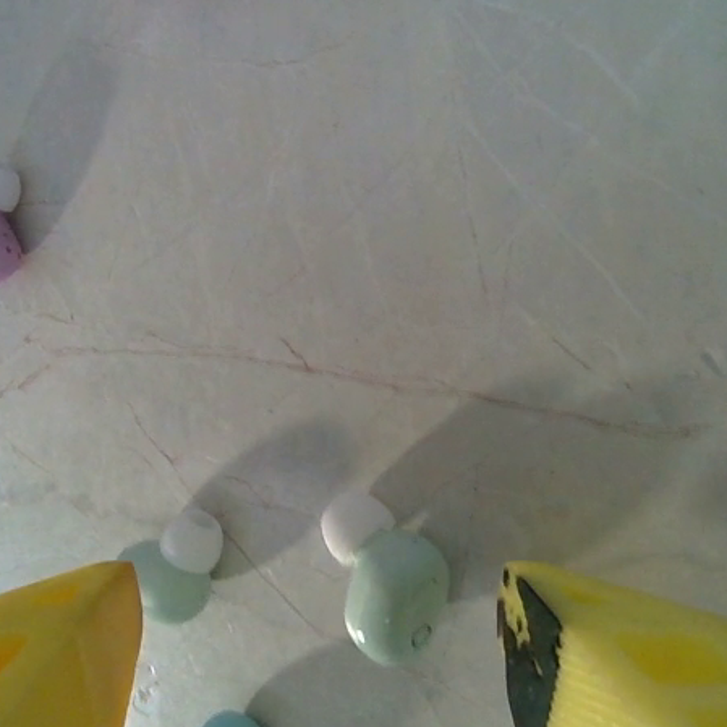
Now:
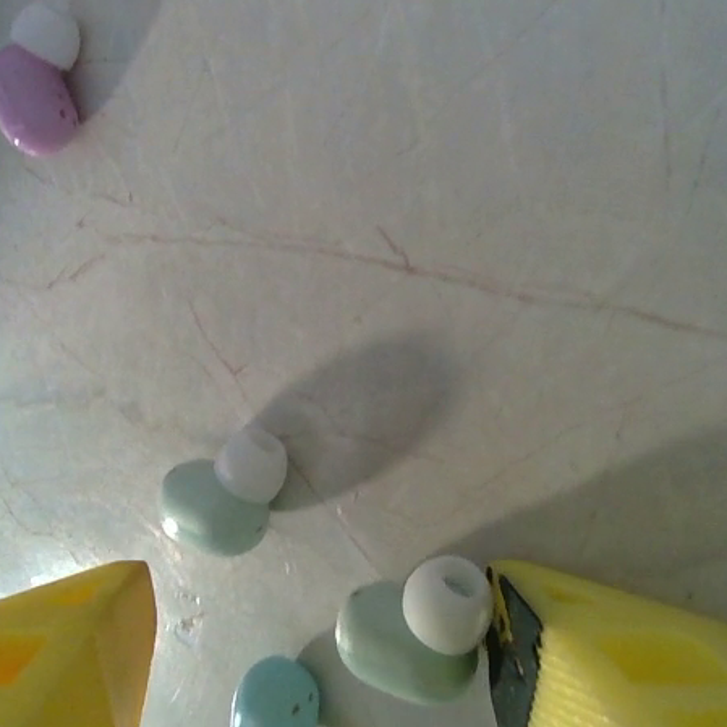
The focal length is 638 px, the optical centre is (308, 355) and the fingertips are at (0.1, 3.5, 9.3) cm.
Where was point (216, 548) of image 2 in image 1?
[165, 618]
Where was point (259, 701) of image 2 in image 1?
out of view
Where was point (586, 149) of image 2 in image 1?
[427, 276]
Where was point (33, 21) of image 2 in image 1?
out of view
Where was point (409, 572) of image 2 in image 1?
[332, 619]
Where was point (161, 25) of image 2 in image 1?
[91, 176]
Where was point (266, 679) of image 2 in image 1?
out of view
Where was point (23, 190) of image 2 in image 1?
out of view
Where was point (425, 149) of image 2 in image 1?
[310, 276]
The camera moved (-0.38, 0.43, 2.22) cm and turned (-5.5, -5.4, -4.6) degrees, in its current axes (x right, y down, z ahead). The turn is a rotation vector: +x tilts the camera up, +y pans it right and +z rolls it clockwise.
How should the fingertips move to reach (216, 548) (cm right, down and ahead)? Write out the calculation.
In image 1: (165, 618)
Lens distortion: small, but the shift is too small to rely on once the turn is undone
Estimated depth: about 10.7 cm
Right of the camera = (x - centre x) * depth / focal length = (216 - 308) * 10.7 / 638 = -1.5 cm
Down from the camera = (y - centre y) * depth / focal length = (548 - 355) * 10.7 / 638 = 3.2 cm
From the fingertips = (right, down, depth) - fingertips = (-1.5, 3.2, 10.7) - (0.1, 3.5, 9.3) = (-1.6, -0.3, 1.4) cm
Is that point where the fingertips would close? maybe
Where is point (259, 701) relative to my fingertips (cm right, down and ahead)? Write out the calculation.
In image 1: out of view, so can't triangulate
Estimated depth: about 11.1 cm
Right of the camera = (x - centre x) * depth / focal length = (259 - 308) * 11.1 / 638 = -0.9 cm
Down from the camera = (y - centre y) * depth / focal length = (701 - 355) * 11.1 / 638 = 6.0 cm
From the fingertips = (right, down, depth) - fingertips = (-0.9, 6.0, 11.1) - (0.1, 3.5, 9.3) = (-1.0, 2.5, 1.8) cm
Is that point where the fingertips would close? no
